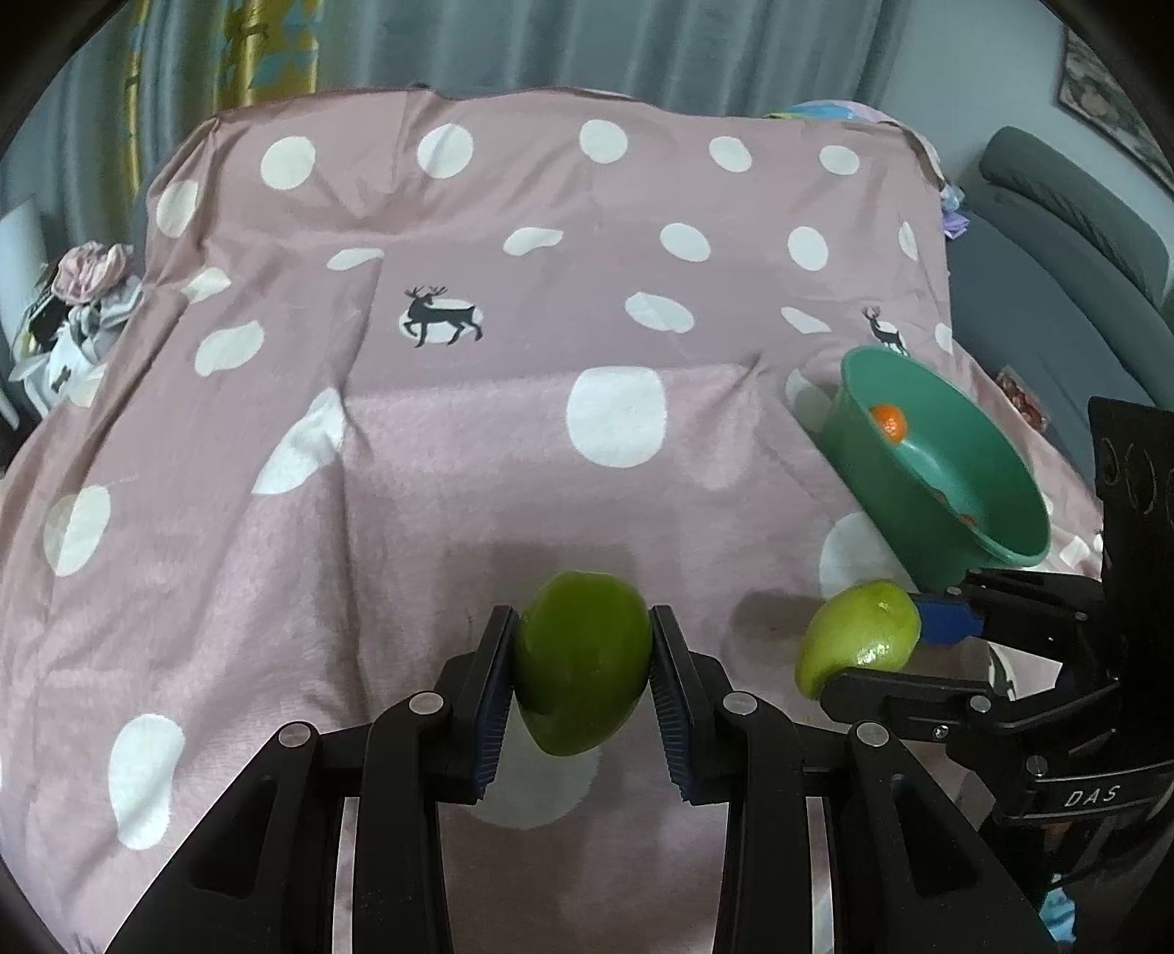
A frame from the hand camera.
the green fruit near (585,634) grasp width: 3.1 centimetres
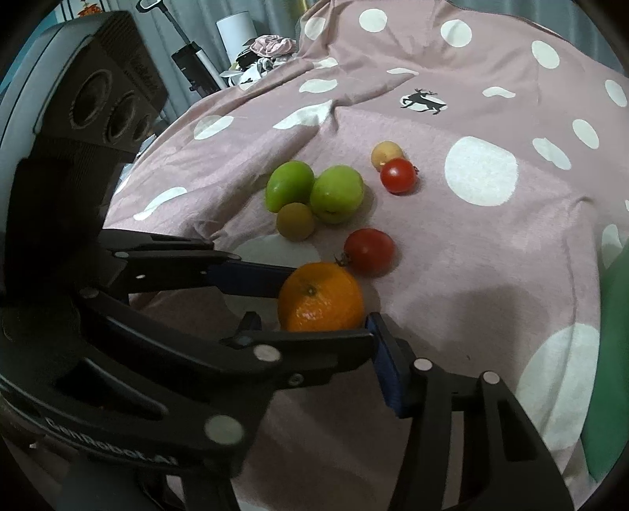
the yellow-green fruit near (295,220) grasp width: 2.6 centimetres
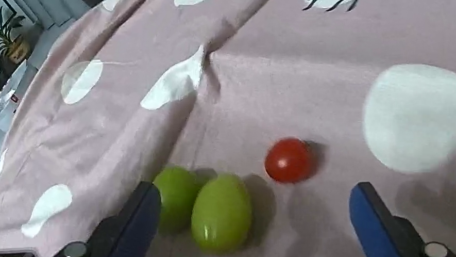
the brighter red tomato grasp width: 3.0 centimetres
